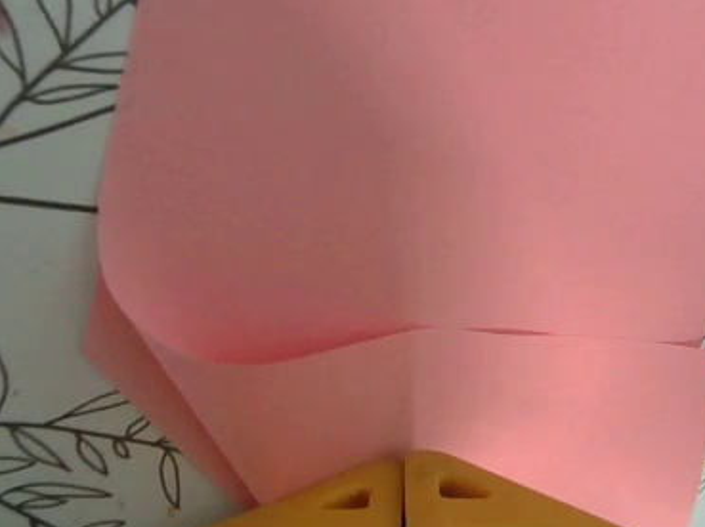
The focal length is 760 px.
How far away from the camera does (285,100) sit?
0.064 meters

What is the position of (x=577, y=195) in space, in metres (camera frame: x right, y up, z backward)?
(0.027, 0.008, -0.090)

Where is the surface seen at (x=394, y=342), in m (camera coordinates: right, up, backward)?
(0.005, -0.009, -0.084)

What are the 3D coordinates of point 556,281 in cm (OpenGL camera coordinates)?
(2.6, -0.2, -9.5)

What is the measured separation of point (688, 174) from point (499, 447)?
4.5cm

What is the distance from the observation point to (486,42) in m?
0.072

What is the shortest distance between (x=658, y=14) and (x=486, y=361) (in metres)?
0.046

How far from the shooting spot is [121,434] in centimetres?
7.1

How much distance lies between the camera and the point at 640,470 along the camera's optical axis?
0.127 m

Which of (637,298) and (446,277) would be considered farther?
(637,298)

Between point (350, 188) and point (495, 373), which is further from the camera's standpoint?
point (495, 373)

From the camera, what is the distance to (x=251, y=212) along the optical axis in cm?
6.7

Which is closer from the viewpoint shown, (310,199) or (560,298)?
(310,199)

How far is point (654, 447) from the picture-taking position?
126 mm

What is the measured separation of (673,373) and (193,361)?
0.083 metres

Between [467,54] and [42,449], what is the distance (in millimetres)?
53

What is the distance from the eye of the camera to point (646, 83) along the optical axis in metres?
0.087

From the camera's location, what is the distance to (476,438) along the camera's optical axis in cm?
9.9

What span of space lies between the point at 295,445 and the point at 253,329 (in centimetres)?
1.6

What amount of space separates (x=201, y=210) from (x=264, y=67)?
0.044 feet

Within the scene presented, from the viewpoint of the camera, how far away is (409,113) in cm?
7.1
